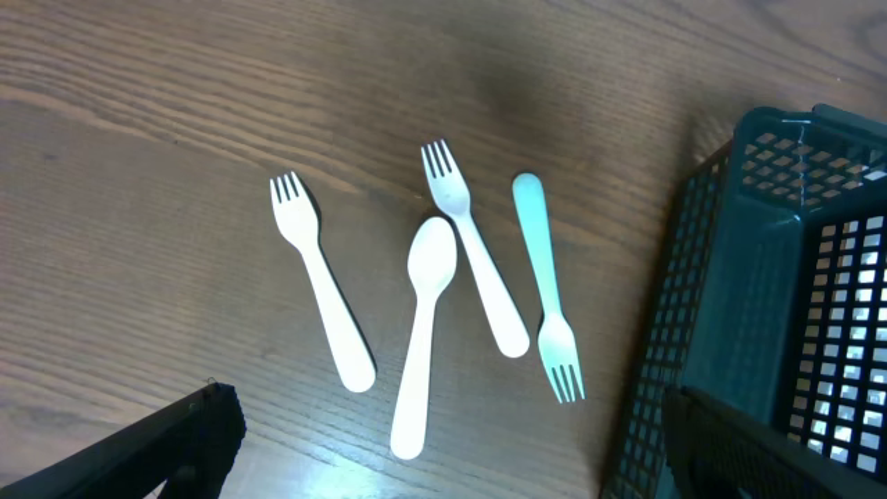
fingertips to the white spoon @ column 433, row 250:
219mm
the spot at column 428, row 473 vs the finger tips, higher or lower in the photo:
lower
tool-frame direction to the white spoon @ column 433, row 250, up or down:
down
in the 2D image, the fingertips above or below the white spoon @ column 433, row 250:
below
